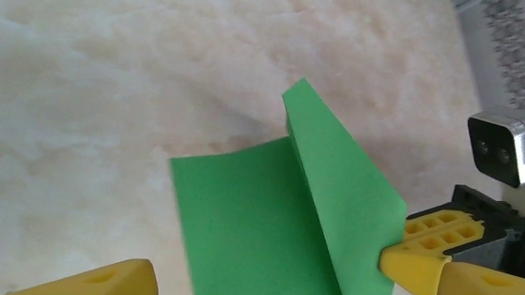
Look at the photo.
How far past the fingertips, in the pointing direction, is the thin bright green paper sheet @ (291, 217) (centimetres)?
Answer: 16.2 cm
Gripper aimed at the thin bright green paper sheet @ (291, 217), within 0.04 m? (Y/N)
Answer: N
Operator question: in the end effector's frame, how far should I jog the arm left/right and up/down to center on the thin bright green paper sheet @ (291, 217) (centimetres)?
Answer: 0.4 cm left and 10.3 cm down
